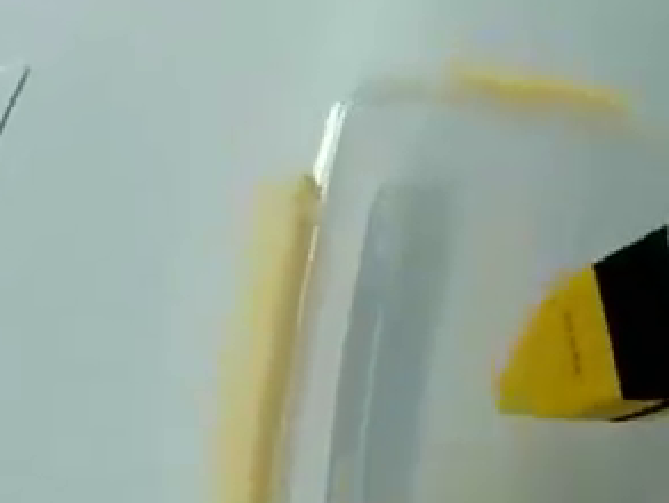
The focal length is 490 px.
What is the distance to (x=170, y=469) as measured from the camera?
20.4 cm

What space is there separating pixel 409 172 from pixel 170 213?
0.401 feet

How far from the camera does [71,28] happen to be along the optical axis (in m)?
0.31

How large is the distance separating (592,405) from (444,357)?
0.12 metres

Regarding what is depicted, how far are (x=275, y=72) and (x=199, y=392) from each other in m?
0.17

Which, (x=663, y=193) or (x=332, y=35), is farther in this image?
(x=332, y=35)

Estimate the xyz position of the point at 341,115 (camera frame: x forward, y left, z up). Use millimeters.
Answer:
(233, -2, 67)

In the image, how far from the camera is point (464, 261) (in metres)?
0.20

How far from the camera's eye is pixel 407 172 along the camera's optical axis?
21.8 centimetres

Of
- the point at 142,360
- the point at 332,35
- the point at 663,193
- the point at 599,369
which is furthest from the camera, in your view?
the point at 332,35

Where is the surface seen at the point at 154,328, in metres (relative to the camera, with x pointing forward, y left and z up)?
(0.224, 0.090, -0.035)

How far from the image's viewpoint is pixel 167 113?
0.847ft

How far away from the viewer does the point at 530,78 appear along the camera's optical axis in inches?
8.63

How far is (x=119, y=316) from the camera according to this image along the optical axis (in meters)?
0.23

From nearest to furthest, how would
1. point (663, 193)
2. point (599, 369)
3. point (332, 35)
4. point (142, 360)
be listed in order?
point (599, 369) → point (663, 193) → point (142, 360) → point (332, 35)

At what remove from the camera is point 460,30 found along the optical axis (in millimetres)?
235

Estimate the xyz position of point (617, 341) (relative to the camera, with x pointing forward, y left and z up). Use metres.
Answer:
(0.069, -0.046, -0.015)

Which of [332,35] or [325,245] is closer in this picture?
[325,245]

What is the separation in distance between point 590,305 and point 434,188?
14.4cm

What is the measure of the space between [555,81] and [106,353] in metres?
0.27

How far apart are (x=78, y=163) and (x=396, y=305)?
211mm

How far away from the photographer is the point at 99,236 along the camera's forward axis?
246mm

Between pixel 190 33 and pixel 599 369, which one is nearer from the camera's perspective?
pixel 599 369
